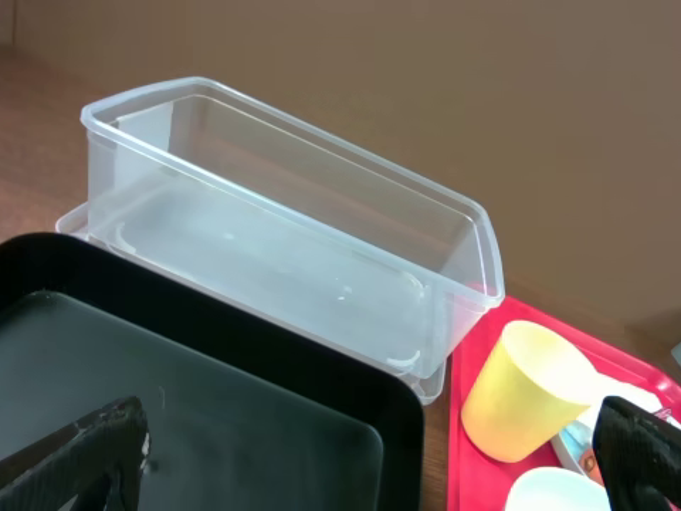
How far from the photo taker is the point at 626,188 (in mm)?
540

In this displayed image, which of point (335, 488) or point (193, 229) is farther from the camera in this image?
point (193, 229)

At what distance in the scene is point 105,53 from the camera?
1.977 ft

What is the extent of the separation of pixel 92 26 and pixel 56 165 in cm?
26.0

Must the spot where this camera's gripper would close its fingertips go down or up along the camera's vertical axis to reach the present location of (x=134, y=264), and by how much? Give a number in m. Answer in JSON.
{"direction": "up", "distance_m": 0.028}

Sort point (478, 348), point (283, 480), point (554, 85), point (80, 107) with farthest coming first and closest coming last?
point (80, 107)
point (554, 85)
point (478, 348)
point (283, 480)

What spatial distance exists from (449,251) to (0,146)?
425mm

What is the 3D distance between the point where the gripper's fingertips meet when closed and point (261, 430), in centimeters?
20.4

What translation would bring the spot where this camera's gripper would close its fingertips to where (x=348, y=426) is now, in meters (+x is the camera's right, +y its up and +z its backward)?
(-0.001, -0.079, -0.210)

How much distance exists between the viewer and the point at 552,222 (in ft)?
1.903

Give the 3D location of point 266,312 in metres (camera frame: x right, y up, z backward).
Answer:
(-0.055, -0.043, -0.350)

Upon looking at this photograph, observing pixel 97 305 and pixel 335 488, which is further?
pixel 97 305

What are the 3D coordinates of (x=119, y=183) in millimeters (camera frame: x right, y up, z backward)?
(-152, 49, -330)

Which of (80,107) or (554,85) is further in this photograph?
(80,107)

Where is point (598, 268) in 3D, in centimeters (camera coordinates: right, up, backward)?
(34.9, -1.8, -59.6)

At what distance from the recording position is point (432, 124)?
55.6 cm

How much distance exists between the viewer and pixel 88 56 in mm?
609

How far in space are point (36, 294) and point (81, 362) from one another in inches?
2.46

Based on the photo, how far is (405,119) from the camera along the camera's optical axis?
1.844 ft

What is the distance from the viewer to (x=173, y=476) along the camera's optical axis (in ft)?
0.784

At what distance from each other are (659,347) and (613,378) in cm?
19.4

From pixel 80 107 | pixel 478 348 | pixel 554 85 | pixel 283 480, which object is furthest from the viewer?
pixel 80 107

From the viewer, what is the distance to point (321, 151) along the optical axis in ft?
1.513

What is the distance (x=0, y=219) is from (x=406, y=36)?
42.5 centimetres

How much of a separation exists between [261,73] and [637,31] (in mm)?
427

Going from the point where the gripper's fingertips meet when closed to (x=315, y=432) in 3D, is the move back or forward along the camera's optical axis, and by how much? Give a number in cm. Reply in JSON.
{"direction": "forward", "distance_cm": 19.7}

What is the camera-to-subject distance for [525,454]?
319 mm
